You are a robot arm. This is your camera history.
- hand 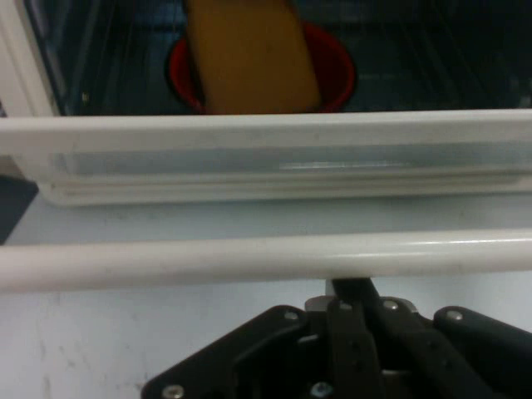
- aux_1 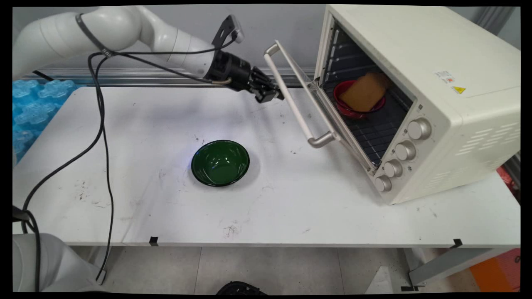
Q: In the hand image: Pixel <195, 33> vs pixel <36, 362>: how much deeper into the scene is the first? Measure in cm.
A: 6
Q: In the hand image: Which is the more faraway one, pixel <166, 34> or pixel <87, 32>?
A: pixel <166, 34>
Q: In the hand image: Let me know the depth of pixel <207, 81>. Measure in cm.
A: 42
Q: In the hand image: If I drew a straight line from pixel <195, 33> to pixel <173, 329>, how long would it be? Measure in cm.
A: 24
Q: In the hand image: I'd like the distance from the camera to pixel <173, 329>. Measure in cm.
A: 38
